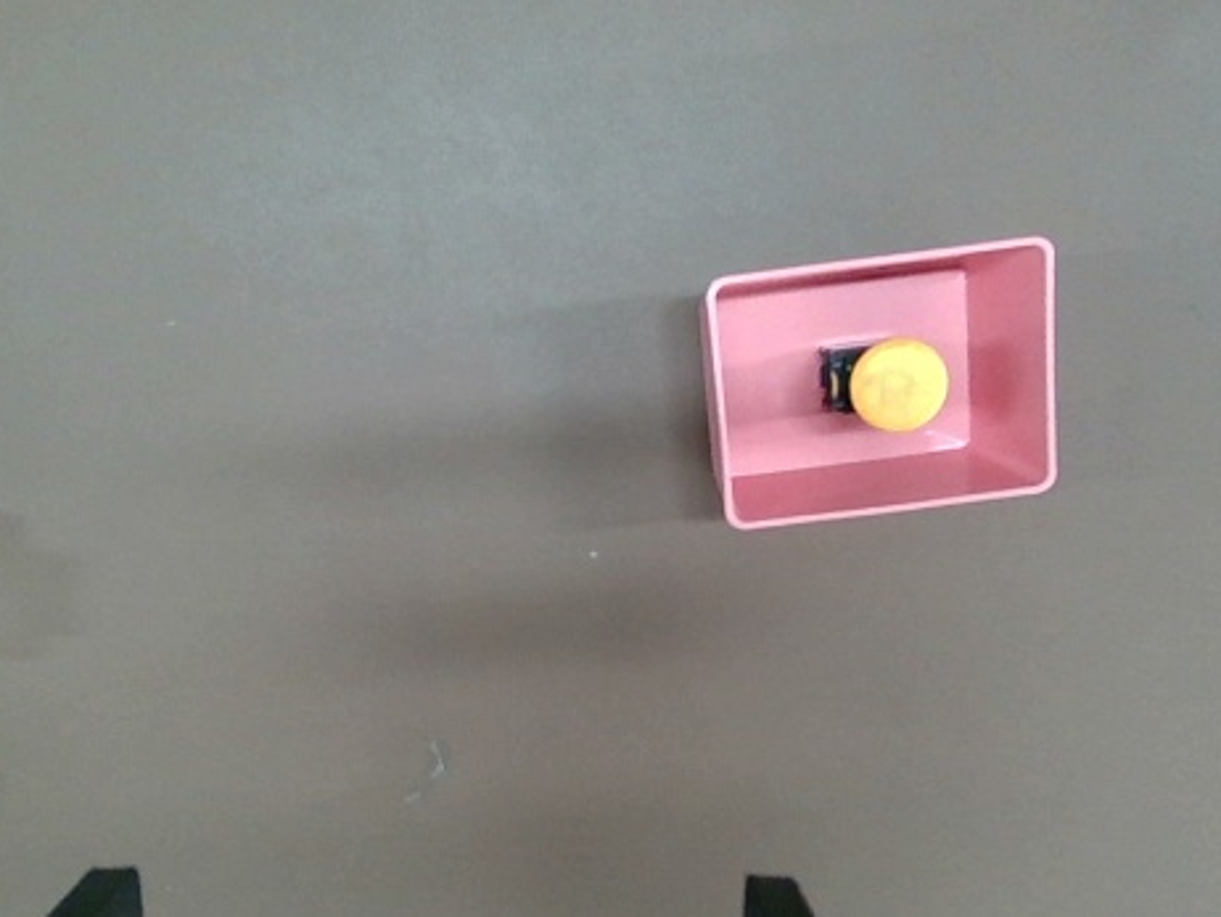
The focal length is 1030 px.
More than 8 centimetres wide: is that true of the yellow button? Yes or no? no
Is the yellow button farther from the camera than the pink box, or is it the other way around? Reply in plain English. The pink box is farther.
